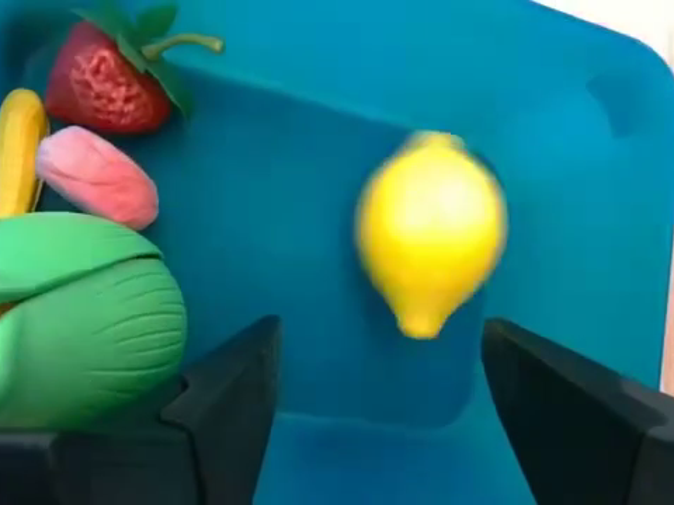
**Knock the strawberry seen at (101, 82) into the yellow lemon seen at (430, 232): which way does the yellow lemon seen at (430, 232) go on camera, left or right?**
right

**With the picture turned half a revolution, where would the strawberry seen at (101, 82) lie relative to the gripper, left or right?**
right

